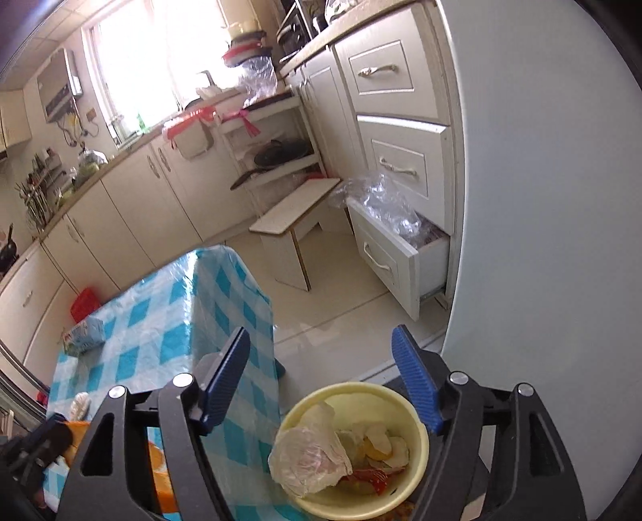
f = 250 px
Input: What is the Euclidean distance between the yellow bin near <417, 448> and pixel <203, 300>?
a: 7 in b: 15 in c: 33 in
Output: b
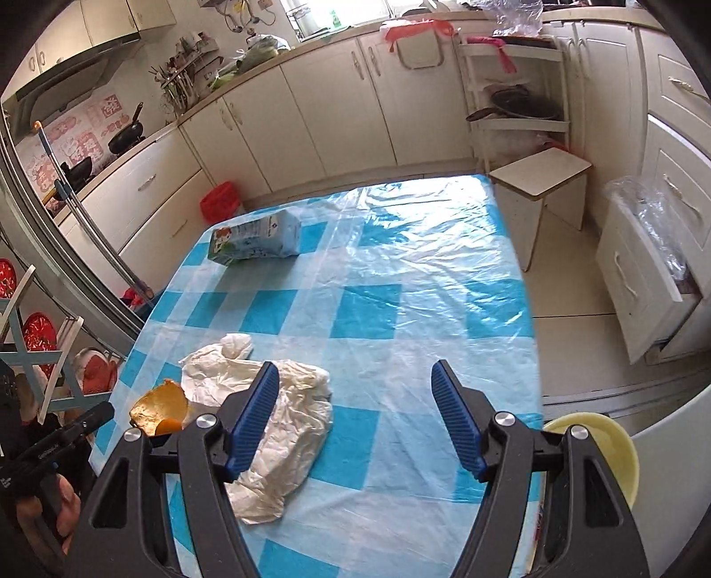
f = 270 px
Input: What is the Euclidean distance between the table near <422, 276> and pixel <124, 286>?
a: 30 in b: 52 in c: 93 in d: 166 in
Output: b
